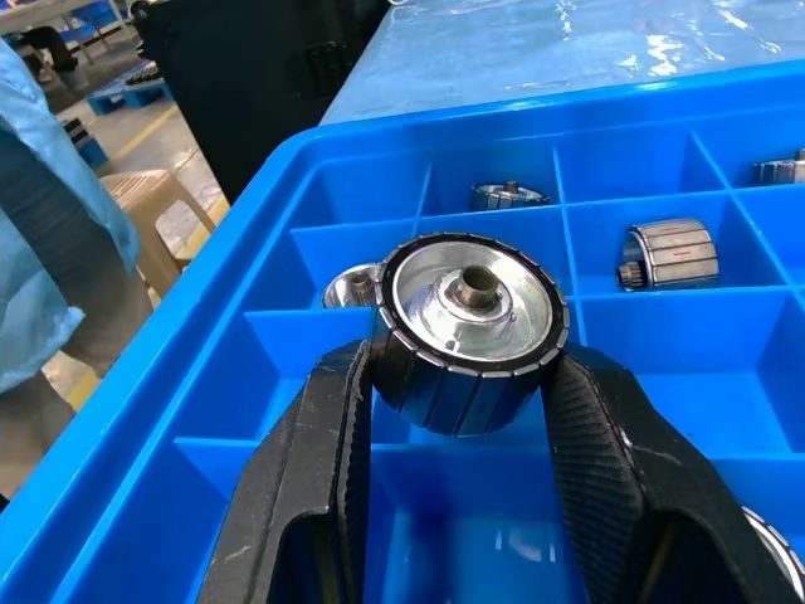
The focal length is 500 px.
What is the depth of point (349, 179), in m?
0.21
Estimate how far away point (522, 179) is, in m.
0.20
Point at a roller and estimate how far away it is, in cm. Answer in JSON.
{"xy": [468, 331], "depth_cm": 8.6}
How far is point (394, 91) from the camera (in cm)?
41.5
